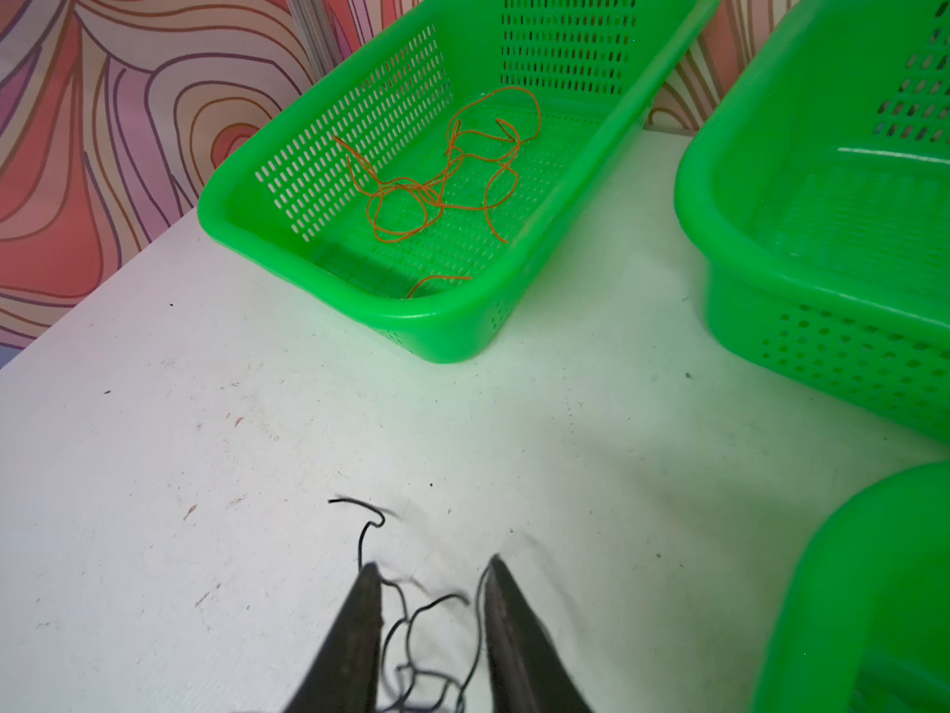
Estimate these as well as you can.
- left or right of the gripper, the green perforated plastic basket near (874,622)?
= right
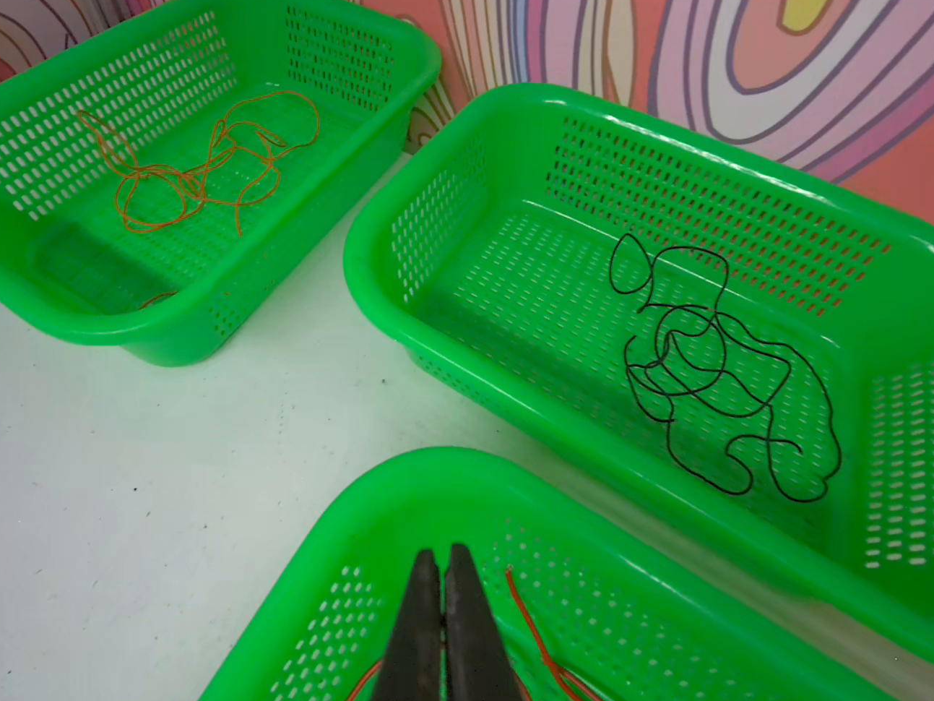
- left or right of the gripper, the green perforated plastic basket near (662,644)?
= right
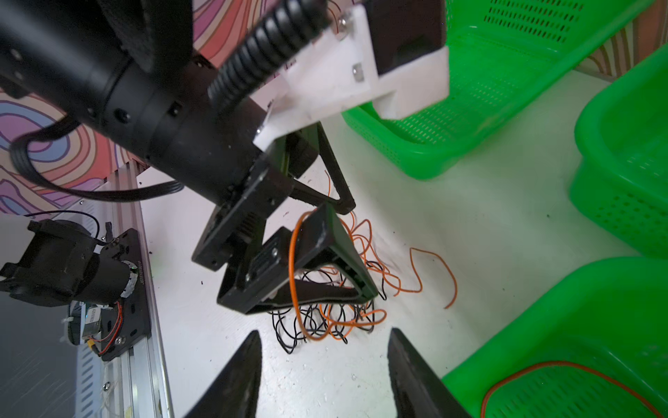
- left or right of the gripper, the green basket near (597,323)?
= right
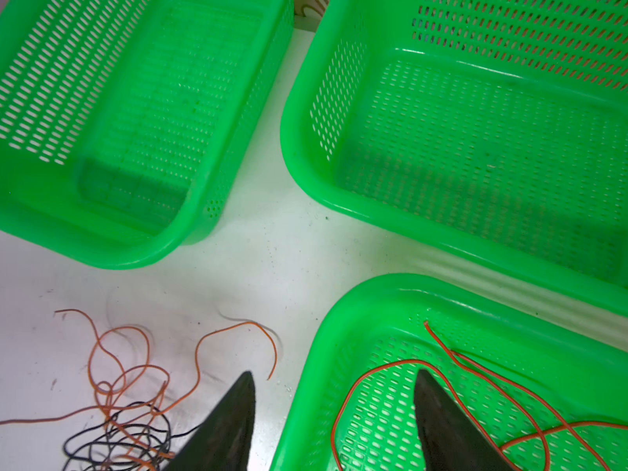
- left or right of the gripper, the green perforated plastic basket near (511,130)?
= right
